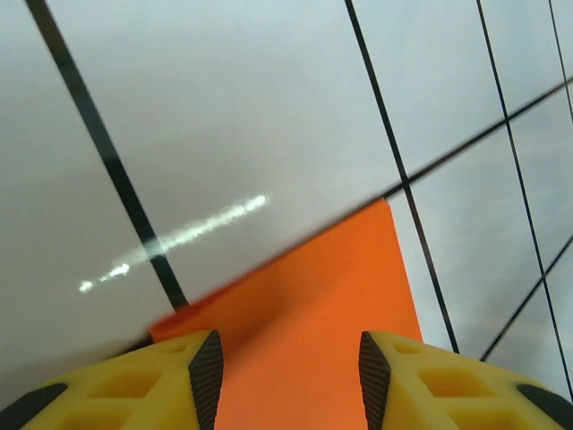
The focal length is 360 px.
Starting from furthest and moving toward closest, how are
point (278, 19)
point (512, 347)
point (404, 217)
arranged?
point (512, 347) → point (404, 217) → point (278, 19)

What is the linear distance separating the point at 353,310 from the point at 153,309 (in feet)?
0.226

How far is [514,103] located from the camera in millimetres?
203

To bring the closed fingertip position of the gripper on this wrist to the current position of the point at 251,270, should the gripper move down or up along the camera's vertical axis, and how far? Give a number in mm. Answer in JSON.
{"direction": "up", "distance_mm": 19}

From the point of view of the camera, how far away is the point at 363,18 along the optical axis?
0.439ft

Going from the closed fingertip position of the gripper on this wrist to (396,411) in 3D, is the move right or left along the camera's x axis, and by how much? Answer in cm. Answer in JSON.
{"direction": "right", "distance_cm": 1.9}

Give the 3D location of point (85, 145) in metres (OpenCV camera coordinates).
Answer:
(-0.046, -0.016, 0.081)

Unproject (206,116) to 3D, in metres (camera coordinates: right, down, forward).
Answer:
(-0.022, -0.028, 0.098)

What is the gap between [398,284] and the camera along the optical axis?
14.0cm

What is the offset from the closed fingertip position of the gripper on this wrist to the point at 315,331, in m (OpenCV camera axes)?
(0.009, 0.003, 0.022)

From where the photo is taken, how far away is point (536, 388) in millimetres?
62

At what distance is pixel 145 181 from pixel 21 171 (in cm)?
2.5

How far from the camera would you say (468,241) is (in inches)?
6.70

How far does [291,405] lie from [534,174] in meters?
0.203

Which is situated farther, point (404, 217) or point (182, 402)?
point (404, 217)

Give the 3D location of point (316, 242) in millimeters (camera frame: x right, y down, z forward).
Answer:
(10, 8, 117)

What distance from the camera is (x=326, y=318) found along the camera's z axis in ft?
0.388

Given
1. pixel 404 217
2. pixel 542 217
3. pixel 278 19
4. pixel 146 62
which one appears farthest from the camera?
pixel 542 217

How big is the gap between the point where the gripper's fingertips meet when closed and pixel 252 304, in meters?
0.017

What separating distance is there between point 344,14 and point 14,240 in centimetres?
12.4

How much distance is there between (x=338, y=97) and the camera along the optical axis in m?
0.126

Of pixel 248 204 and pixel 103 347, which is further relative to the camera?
pixel 248 204

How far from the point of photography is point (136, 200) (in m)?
0.087

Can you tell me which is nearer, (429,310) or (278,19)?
(278,19)

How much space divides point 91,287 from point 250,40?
3.19 inches

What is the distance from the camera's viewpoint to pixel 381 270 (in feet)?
0.441

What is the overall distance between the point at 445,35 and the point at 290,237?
0.425ft
